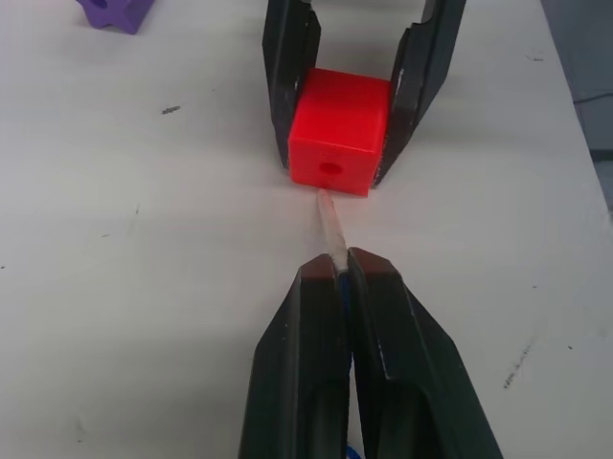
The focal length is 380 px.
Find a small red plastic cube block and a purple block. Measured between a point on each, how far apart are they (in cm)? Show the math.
Small red plastic cube block: pixel (337, 136), depth ~ 11.4 cm
Purple block: pixel (126, 14), depth ~ 16.7 cm
Difference in the image plane ~ 11.2 cm
Depth difference = 16.7 - 11.4 = 5.3 cm
Straight-line distance = sqrt(difference in the image plane**2 + depth difference**2) = sqrt(11.2**2 + 5.3**2) = 12.4 cm
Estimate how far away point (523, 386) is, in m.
0.109
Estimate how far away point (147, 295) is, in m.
0.120
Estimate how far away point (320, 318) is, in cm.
6.7
